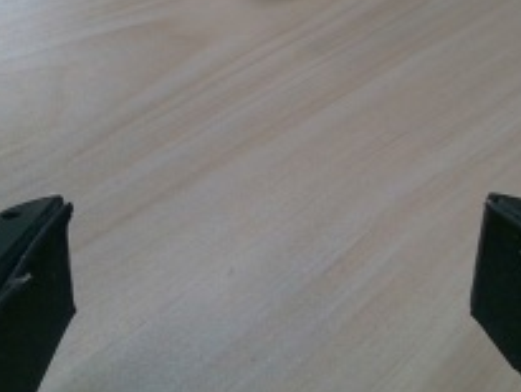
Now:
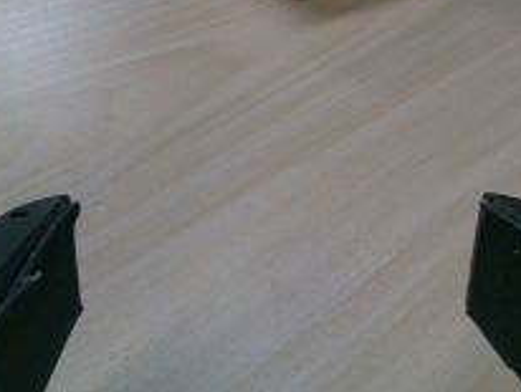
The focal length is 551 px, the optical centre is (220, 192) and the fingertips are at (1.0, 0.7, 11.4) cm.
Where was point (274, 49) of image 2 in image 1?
[237, 25]
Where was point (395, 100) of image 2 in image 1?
[362, 80]
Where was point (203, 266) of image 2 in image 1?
[157, 254]
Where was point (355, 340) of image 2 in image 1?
[314, 329]
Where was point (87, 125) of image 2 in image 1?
[35, 104]
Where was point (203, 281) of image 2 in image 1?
[157, 270]
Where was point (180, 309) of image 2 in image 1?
[132, 300]
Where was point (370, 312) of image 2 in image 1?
[331, 300]
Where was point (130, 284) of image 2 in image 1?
[79, 273]
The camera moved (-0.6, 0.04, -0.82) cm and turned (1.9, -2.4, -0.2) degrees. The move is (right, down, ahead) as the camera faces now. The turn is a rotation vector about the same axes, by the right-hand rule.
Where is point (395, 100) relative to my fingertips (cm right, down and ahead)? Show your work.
Match in image 1: (362, 80)
Lens distortion: small
Without the rotation = (362, 80) rotated by (-1.9, 2.4, 0.2) degrees = (386, 98)
Shift in x = 386 - 395 = -9 px, too small to triangulate
Estimated depth ~ 21.6 cm
Right of the camera = (x - centre x) * depth / focal length = (395 - 220) * 21.6 / 551 = 6.9 cm
Down from the camera = (y - centre y) * depth / focal length = (100 - 192) * 21.6 / 551 = -3.6 cm
Offset = (right, down, depth) - fingertips = (6.9, -3.6, 21.6) - (1.0, 0.7, 11.4) = (5.9, -4.3, 10.2) cm
Between the fingers? no
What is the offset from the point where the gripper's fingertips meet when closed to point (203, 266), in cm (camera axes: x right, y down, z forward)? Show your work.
Match in image 1: (157, 254)
Lens distortion: small
Without the rotation = (157, 254) rotated by (-1.9, 2.4, 0.2) degrees = (180, 272)
Shift in x = 180 - 203 = -23 px
Pixels from centre = 180 - 220 = -40 px
Depth = (focal length * move right - pixels from centre * move ahead) / shift = (551 * (-0.6) - (-40) * (-0.82)) / (-23) = (-330.6 - 32.8) / (-23) = -363.4 / (-23) = 15.8 cm
Right of the camera = (x - centre x) * depth / focal length = (203 - 220) * 15.8 / 551 = -0.5 cm
Down from the camera = (y - centre y) * depth / focal length = (266 - 192) * 15.8 / 551 = 2.1 cm
Offset = (right, down, depth) - fingertips = (-0.5, 2.1, 15.8) - (1.0, 0.7, 11.4) = (-1.5, 1.4, 4.4) cm
Between the fingers? no
